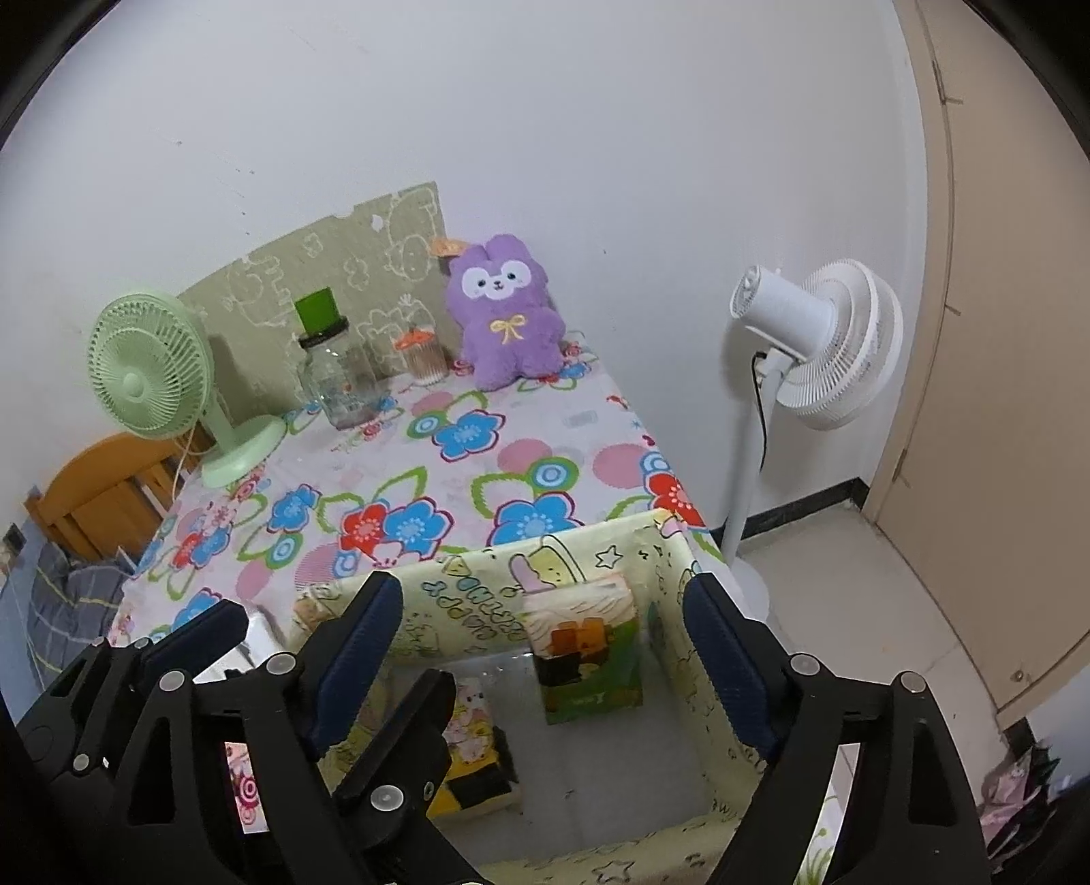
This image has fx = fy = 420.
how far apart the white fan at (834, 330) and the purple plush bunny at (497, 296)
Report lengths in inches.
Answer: 19.0
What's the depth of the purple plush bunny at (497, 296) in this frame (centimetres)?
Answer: 49.3
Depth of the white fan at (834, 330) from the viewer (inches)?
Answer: 18.9
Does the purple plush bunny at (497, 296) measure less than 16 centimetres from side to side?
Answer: Yes
